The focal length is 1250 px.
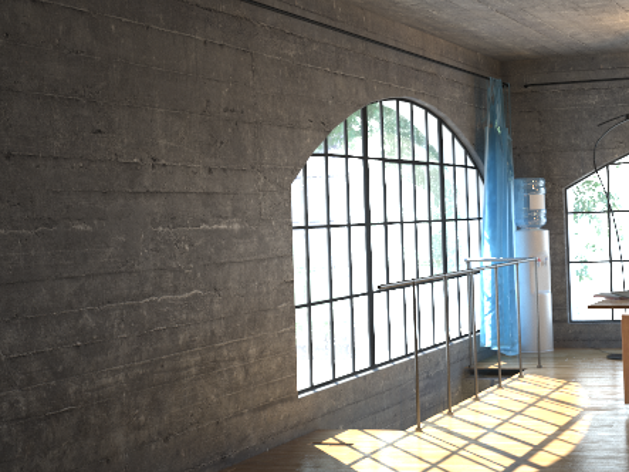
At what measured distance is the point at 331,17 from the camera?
24.6ft

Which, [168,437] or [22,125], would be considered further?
[168,437]

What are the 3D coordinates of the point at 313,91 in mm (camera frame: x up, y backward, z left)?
(831, -7233, 5)

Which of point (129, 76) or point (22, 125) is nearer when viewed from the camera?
point (22, 125)

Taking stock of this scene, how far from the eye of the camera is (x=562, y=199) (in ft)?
35.0

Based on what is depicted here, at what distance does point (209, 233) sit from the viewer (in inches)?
240

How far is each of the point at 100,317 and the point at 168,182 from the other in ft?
2.61

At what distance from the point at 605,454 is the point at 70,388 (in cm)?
258

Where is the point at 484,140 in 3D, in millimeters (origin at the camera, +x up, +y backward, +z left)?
(801, -10364, -1422)

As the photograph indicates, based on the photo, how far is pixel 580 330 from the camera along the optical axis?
34.9ft

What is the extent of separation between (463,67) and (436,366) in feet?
7.99

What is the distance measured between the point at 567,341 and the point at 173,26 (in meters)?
5.92

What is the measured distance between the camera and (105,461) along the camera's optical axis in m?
5.28

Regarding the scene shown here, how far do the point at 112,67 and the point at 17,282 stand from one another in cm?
109

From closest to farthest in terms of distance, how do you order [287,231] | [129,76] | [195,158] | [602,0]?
[129,76], [195,158], [287,231], [602,0]

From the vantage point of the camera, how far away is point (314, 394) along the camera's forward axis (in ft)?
23.5

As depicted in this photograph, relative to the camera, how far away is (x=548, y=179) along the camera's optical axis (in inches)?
422

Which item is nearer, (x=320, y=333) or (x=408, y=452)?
(x=408, y=452)

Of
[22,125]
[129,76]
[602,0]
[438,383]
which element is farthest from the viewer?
[438,383]

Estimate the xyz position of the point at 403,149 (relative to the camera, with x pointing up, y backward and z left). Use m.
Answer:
(2.13, -30.94, -2.22)

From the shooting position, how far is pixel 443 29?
8.89 metres

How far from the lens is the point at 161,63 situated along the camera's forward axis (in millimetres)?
5735

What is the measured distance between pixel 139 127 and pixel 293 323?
1.78 m
